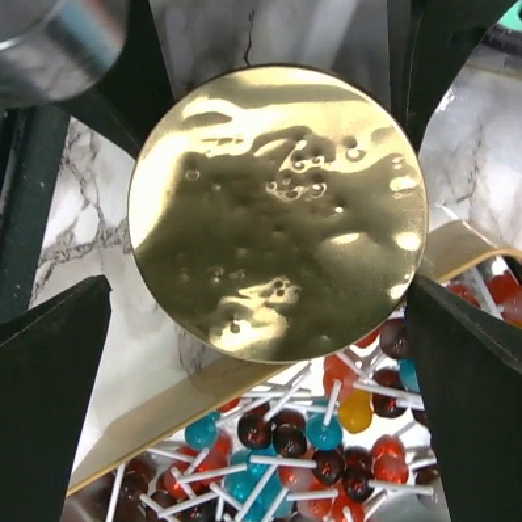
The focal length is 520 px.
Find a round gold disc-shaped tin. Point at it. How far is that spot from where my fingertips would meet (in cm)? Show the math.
Where the fingertips would meet: at (254, 288), depth ≈ 14.9 cm
Round gold disc-shaped tin: at (278, 207), depth ≈ 13.6 cm
Forward = object depth − fingertip depth = 13.6 − 14.9 = -1.3 cm
Right of the fingertips ≈ 0.7 cm
Down from the fingertips ≈ -2.3 cm
Total distance = √(forward² + right² + down²) = √((-1.3)² + 0.7² + (-2.3)²) = 2.7 cm
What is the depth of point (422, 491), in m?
0.20
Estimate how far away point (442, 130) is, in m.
0.19
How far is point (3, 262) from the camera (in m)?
0.23
